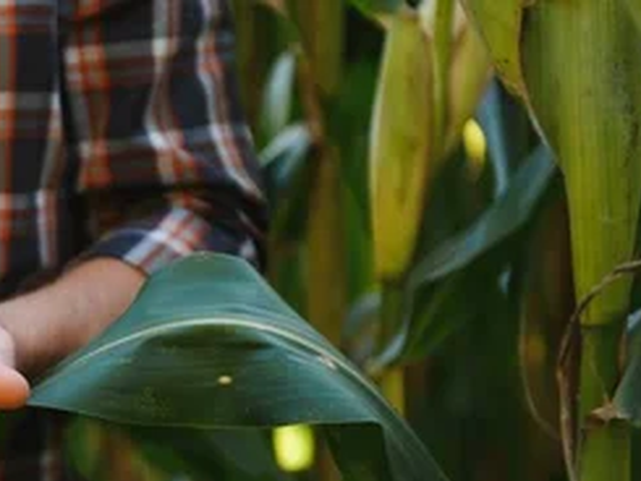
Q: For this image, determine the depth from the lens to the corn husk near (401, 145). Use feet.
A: 6 ft
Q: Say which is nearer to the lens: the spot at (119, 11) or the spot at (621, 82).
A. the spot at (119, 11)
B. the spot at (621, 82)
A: B
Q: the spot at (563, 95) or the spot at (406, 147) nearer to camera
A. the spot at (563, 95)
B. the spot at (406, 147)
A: A
